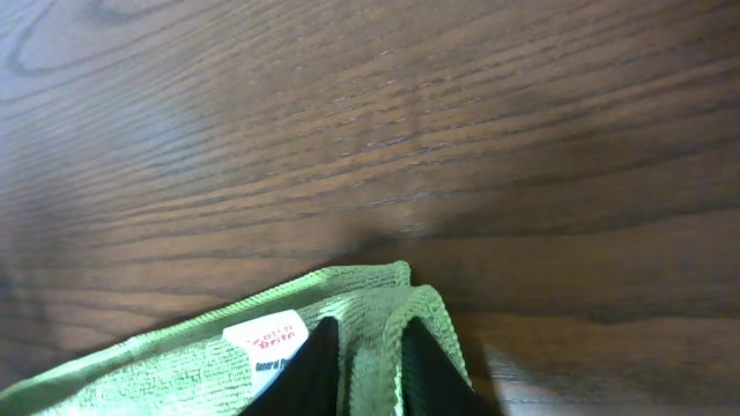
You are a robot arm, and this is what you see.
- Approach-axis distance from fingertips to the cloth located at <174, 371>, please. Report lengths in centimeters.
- 4.4cm
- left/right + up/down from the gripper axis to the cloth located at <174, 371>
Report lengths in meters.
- 0.084m to the left, then 0.061m down
